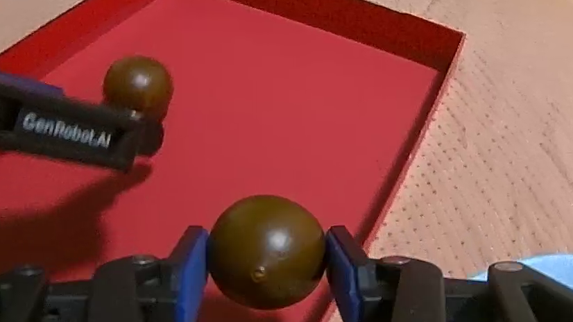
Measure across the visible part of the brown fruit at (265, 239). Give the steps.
Actual size ≈ 3.1 cm
Opposite edges: (265, 195), (265, 310)
Apparent size = 310 − 195 = 115 px
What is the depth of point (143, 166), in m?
0.268
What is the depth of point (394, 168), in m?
0.270
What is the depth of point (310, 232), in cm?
13.3
